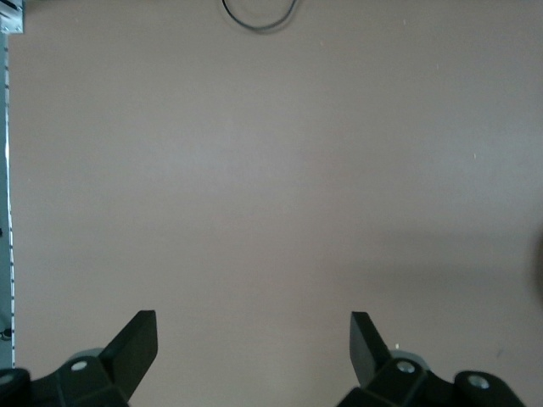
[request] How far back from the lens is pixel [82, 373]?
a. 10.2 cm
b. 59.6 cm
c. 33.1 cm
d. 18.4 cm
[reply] a.
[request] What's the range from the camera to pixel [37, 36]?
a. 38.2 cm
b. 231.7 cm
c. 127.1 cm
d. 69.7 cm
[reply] d.
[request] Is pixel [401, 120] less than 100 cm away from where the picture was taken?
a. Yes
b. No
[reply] a.
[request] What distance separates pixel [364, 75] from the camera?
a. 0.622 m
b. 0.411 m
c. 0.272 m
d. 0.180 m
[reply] a.
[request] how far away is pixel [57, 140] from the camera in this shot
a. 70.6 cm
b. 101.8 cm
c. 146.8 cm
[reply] a.
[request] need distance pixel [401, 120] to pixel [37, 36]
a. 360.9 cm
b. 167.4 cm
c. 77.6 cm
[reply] c.
